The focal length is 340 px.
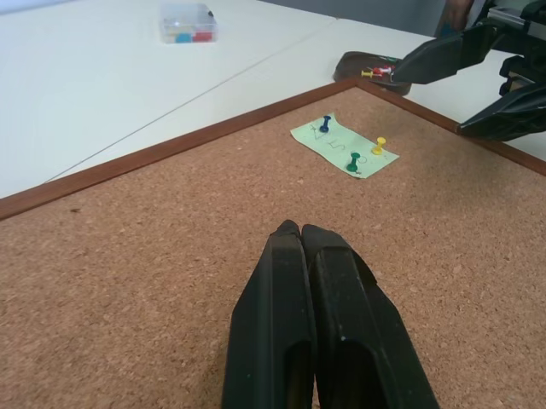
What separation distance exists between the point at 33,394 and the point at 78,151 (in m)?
0.18

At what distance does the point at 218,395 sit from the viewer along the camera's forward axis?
0.13 m

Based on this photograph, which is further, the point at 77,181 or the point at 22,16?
the point at 22,16

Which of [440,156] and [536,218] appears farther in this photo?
[440,156]

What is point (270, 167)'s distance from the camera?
244 mm

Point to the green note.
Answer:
[345, 147]

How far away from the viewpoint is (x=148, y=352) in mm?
144

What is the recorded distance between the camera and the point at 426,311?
0.17m

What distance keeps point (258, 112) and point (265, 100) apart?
0.152ft

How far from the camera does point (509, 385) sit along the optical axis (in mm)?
144

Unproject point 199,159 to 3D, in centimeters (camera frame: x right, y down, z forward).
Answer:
(-5.3, -3.4, 24.5)

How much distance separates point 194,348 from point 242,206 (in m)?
0.09

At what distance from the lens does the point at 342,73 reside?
15.16 inches

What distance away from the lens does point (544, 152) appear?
0.994 ft

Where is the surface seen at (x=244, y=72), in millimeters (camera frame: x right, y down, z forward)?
(-32, -157, 388)

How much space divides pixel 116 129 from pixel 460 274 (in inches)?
10.75

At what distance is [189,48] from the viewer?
430 millimetres

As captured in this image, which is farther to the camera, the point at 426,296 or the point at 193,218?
the point at 193,218
